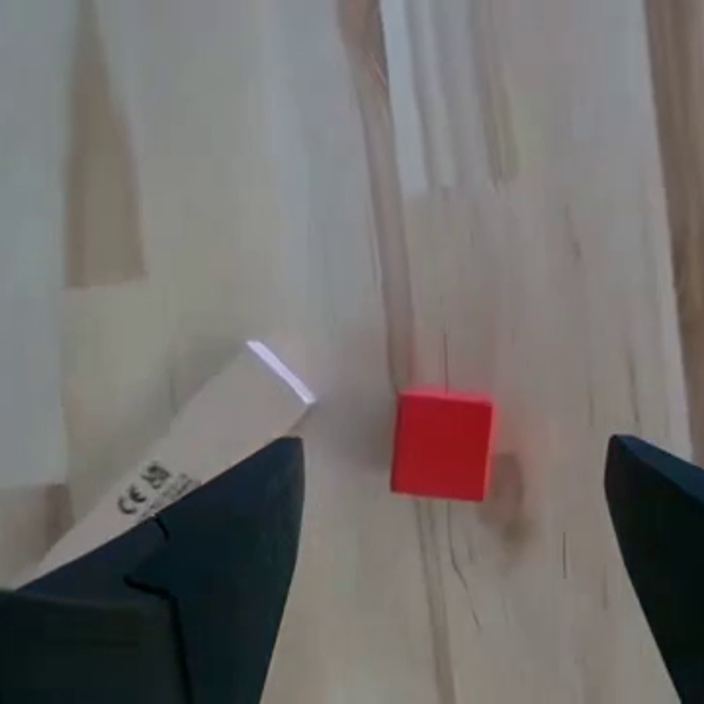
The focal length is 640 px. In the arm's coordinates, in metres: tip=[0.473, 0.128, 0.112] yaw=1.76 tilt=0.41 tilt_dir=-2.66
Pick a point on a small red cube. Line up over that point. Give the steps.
Small red cube: at (442, 444)
Going straight down, the gripper lands at: (470, 423)
Offset right in the image ~ -0.008 m
Offset up in the image ~ -0.007 m
Image right, in the arm's axes = (cos(yaw), sin(yaw)) = (cos(1.76), sin(1.76)) = (-0.188, 0.982)
Image up, in the arm's axes = (-sin(yaw), cos(yaw)) = (-0.982, -0.188)
Move = offset right * image right + offset up * image up = -0.008 * (-0.188, 0.982) + (-0.007) * (-0.982, -0.188) = (0.008, -0.007) m
Target = tip + move = (0.473, 0.128) + (0.008, -0.007) = (0.481, 0.121) m
Length of the move = sqrt(0.008**2 + (-0.007)**2) = 0.011 m
Lined up before moving (within 0.02 m)? 0.011 < 0.02, so yes
